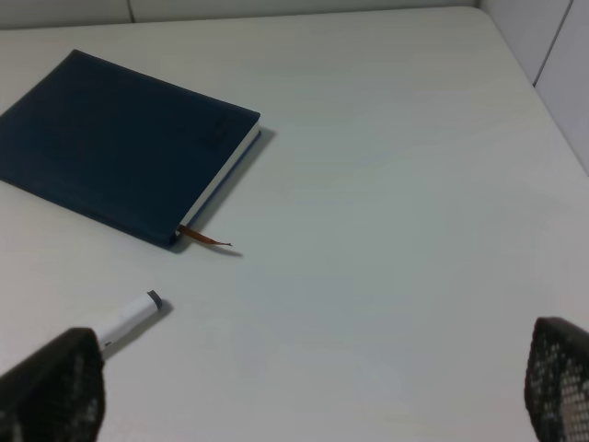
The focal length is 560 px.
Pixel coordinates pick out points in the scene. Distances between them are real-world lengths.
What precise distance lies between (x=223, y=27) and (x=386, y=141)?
9.89 inches

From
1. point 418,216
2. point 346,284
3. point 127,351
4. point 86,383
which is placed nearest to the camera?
point 86,383

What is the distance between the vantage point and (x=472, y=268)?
442 mm

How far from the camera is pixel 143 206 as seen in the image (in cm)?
45.3

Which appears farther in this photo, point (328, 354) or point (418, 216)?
point (418, 216)

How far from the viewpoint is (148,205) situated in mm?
453

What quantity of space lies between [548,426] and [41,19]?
0.665m

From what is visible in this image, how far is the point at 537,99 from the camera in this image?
1.900 feet

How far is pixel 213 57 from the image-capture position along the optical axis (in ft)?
2.003

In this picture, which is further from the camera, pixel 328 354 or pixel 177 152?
pixel 177 152

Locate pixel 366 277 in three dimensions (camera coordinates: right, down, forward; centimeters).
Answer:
(5.4, 4.3, 43.4)

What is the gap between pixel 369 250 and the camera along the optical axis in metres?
0.451

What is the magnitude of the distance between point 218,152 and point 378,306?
0.194 meters

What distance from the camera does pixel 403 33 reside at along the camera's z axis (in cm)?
65.1

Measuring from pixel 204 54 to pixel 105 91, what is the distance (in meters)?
0.125

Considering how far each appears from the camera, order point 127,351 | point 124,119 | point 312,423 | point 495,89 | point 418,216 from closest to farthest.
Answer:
1. point 312,423
2. point 127,351
3. point 418,216
4. point 124,119
5. point 495,89

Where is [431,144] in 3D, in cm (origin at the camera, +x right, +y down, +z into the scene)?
(12.8, -7.4, 53.3)

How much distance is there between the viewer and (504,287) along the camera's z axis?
1.414 ft

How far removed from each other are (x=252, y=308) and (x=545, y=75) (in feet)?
1.258

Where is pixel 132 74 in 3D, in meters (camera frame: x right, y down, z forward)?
(-0.162, -0.145, 0.555)

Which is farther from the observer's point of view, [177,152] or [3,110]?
[3,110]

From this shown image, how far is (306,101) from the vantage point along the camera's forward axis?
568 millimetres

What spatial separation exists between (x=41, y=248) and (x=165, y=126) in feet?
0.489
